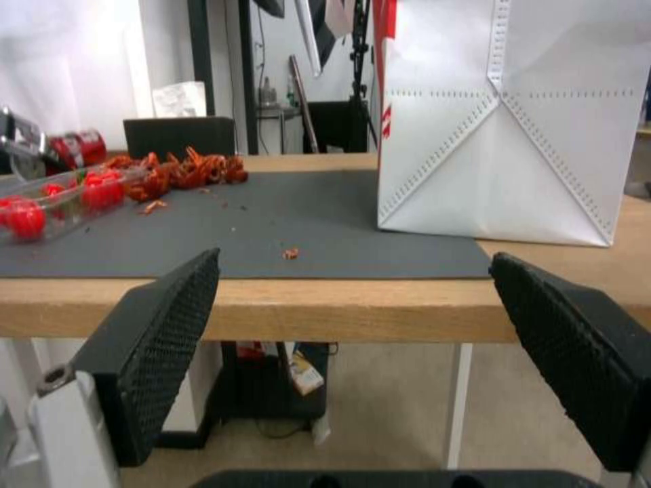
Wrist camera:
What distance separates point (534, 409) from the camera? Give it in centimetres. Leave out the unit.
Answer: 123.3
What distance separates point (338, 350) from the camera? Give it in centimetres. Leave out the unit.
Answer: 155.6
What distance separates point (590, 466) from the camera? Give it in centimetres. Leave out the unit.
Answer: 104.9
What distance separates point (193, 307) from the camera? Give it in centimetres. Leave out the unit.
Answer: 9.8
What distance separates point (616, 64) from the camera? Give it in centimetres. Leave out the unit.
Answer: 24.4
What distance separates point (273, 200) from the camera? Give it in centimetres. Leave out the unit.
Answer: 44.1
